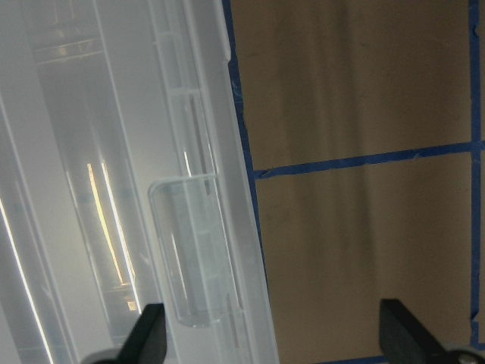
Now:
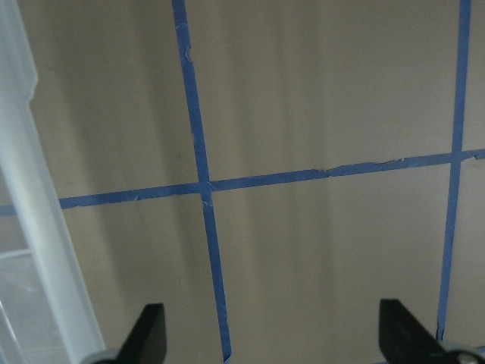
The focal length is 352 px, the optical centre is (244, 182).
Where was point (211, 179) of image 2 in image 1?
[481, 138]
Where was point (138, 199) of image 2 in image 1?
[417, 157]
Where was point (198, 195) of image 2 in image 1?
[469, 153]
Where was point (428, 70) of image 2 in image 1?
out of view
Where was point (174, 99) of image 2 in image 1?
[460, 68]
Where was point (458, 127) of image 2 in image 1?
out of view
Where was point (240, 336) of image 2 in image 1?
out of view
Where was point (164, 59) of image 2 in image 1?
[456, 35]
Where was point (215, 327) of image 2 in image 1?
[467, 282]
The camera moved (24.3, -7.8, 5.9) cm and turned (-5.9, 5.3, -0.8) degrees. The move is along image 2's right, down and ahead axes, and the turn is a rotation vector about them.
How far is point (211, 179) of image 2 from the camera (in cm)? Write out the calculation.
Match in image 1: (481, 138)
Lens distortion: small
Without the rotation = (481, 138) rotated by (5.9, -5.3, 0.8) degrees = (441, 107)
Parallax in x = 441 - 211 = 230 px
Pixels from centre = 441 - 244 = 197 px
Depth = (focal length · move right - pixels from centre · move ahead) / parallax = (352 · 24.3 - 197 · 5.9) / 230 = (8553.6 - 1162.3) / 230 = 7391.3 / 230 = 32.1 cm
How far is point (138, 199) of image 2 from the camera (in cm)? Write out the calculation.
Match in image 1: (417, 157)
Lens distortion: small
Without the rotation = (417, 157) rotated by (5.9, -5.3, 0.8) degrees = (381, 124)
Parallax in x = 381 - 138 = 243 px
Pixels from centre = 381 - 244 = 137 px
Depth = (focal length · move right - pixels from centre · move ahead) / parallax = (352 · 24.3 - 137 · 5.9) / 243 = (8553.6 - 808.3) / 243 = 7745.3 / 243 = 31.9 cm
